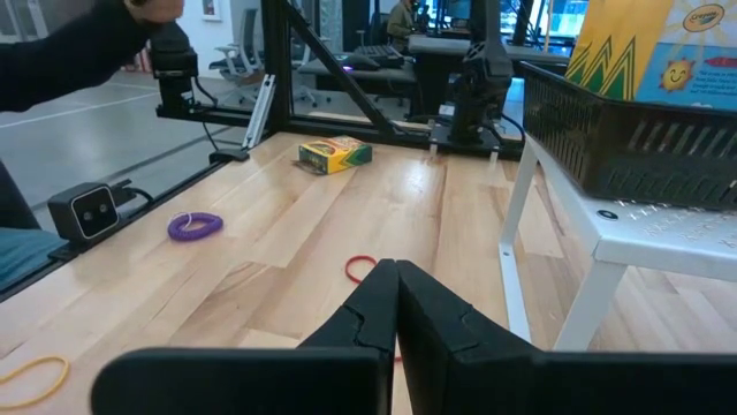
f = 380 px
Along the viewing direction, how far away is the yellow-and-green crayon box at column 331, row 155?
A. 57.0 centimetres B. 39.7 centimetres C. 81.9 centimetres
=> A. 57.0 centimetres
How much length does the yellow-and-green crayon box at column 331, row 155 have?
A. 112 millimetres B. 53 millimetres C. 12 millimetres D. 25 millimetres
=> A. 112 millimetres
